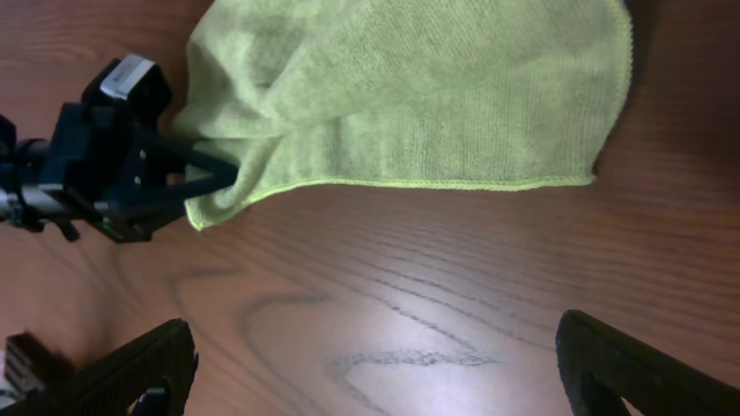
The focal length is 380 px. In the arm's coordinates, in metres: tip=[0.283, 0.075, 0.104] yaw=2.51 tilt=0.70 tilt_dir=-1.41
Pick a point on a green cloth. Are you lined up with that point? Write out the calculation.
Green cloth: at (448, 94)
Where the gripper would land, going straight down: (482, 281)
Offset right in the picture: about -0.014 m
Offset up in the picture: about 0.097 m
Picture right, in the arm's axes = (cos(yaw), sin(yaw)) = (cos(2.51), sin(2.51)) = (-0.807, 0.590)
Picture up, in the arm's axes = (-sin(yaw), cos(yaw)) = (-0.590, -0.807)
Move = offset right * picture right + offset up * picture up = -0.014 * (-0.807, 0.590) + 0.097 * (-0.590, -0.807) = (-0.046, -0.087) m
Goal = tip + move = (0.283, 0.075) + (-0.046, -0.087) = (0.237, -0.012) m
Distance to move = sqrt((-0.046)^2 + (-0.087)^2) = 0.098 m
Lined up (within 0.02 m)? 0.098 >= 0.02, so no
